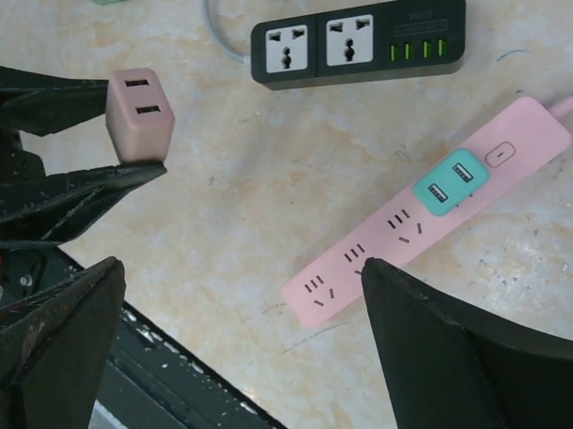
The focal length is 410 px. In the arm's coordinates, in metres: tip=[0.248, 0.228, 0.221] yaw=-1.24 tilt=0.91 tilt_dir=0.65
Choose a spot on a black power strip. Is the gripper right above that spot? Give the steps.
Black power strip: pixel (390, 39)
Going straight down, the gripper lands at: (345, 226)
Error right in the picture ≈ 0.039 m
Error up in the picture ≈ 0.137 m
Picture right, in the arm's axes = (cos(yaw), sin(yaw)) = (cos(-1.24), sin(-1.24)) = (0.325, -0.946)
Picture up, in the arm's axes = (-sin(yaw), cos(yaw)) = (0.946, 0.325)
Move = error right * picture right + error up * picture up = 0.039 * (0.325, -0.946) + 0.137 * (0.946, 0.325) = (0.142, 0.008) m
Target = tip + move = (0.248, 0.228) + (0.142, 0.008) = (0.390, 0.236) m
Length of the move = sqrt(0.142^2 + 0.008^2) = 0.142 m
Lined up (within 0.02 m)? 0.142 >= 0.02, so no
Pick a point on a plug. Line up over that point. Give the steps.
Plug: pixel (141, 118)
Going straight down, the gripper lands at: (345, 226)
Error right in the picture ≈ -0.071 m
Error up in the picture ≈ 0.064 m
Picture right, in the arm's axes = (cos(yaw), sin(yaw)) = (cos(-1.24), sin(-1.24)) = (0.325, -0.946)
Picture up, in the arm's axes = (-sin(yaw), cos(yaw)) = (0.946, 0.325)
Move = error right * picture right + error up * picture up = -0.071 * (0.325, -0.946) + 0.064 * (0.946, 0.325) = (0.037, 0.088) m
Target = tip + move = (0.248, 0.228) + (0.037, 0.088) = (0.285, 0.316) m
Length of the move = sqrt(0.037^2 + 0.088^2) = 0.095 m
Already lined up (within 0.02 m)? 0.095 >= 0.02, so no
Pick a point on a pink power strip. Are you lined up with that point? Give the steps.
Pink power strip: pixel (523, 138)
Going straight down, the gripper lands at: (345, 226)
Error right in the picture ≈ 0.122 m
Error up in the picture ≈ 0.063 m
Picture right, in the arm's axes = (cos(yaw), sin(yaw)) = (cos(-1.24), sin(-1.24)) = (0.325, -0.946)
Picture up, in the arm's axes = (-sin(yaw), cos(yaw)) = (0.946, 0.325)
Move = error right * picture right + error up * picture up = 0.122 * (0.325, -0.946) + 0.063 * (0.946, 0.325) = (0.099, -0.095) m
Target = tip + move = (0.248, 0.228) + (0.099, -0.095) = (0.347, 0.133) m
Length of the move = sqrt(0.099^2 + (-0.095)^2) = 0.137 m
Lined up (within 0.02 m)? 0.137 >= 0.02, so no
